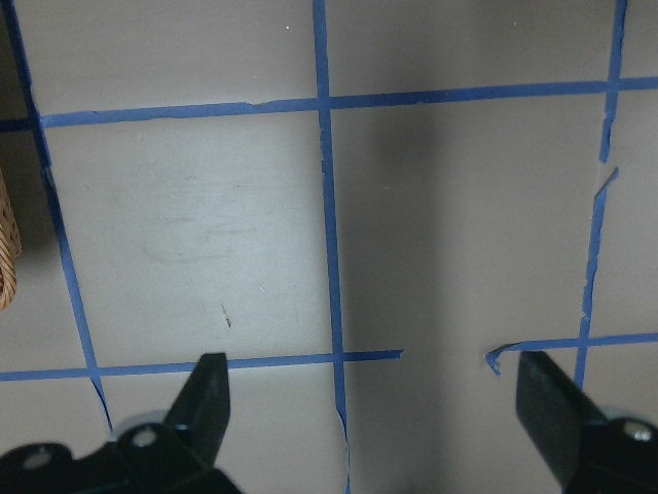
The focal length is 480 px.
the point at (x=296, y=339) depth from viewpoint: 18 inches.
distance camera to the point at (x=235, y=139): 16 inches.
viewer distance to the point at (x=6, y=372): 19 inches.
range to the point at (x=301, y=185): 17 inches.
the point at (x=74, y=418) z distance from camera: 19 inches.
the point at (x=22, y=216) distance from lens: 17 inches.
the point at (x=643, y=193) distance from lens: 17 inches.
